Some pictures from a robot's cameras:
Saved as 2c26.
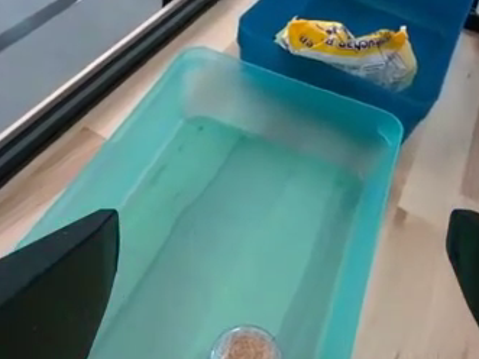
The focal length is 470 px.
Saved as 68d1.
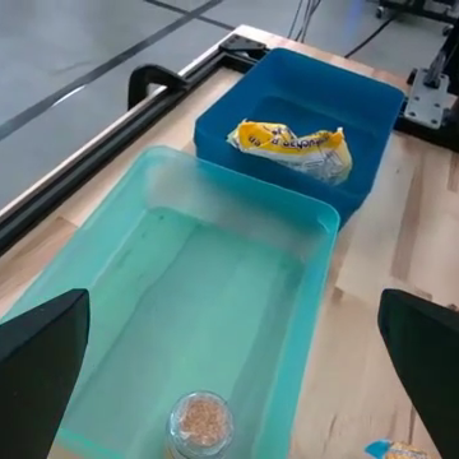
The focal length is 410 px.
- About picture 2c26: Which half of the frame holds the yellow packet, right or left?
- right
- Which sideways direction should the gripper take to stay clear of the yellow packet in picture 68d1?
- left
